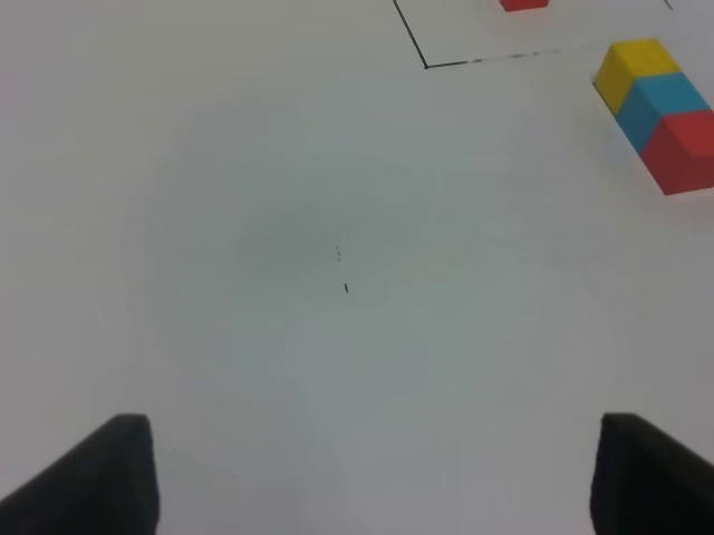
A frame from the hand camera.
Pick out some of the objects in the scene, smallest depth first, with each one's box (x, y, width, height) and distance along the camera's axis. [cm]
red block: [641, 109, 73, 86], 44.9 cm
blue block: [616, 72, 92, 83], 46.5 cm
yellow block: [595, 39, 86, 76], 48.8 cm

